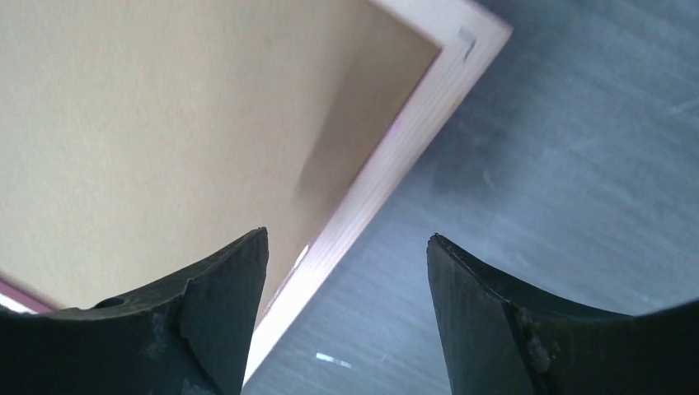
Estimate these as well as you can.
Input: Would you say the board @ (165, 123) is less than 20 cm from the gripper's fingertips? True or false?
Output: True
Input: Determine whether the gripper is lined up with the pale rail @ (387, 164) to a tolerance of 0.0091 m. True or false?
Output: False
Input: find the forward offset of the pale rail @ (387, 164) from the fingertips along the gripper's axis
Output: 3.7 cm
